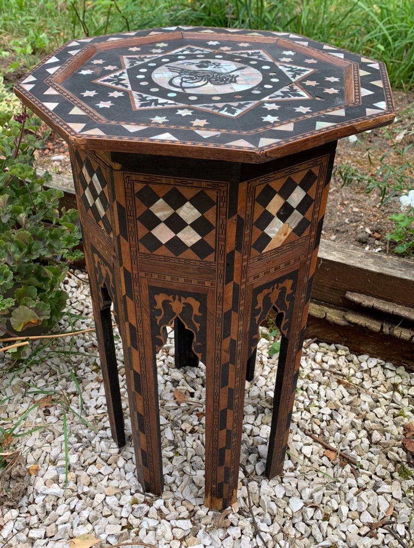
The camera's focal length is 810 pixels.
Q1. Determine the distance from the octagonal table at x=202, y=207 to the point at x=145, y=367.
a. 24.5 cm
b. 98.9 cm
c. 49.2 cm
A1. a

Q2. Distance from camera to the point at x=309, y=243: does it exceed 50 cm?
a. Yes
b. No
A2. a

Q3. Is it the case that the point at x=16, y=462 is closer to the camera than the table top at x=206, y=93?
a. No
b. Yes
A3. a

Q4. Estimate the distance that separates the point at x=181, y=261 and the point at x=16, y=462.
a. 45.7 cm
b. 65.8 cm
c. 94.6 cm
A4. a

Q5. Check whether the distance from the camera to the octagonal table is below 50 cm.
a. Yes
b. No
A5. b

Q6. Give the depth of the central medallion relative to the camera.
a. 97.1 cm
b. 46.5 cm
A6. a

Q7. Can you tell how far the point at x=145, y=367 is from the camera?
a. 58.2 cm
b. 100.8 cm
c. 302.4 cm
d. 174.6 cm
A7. b

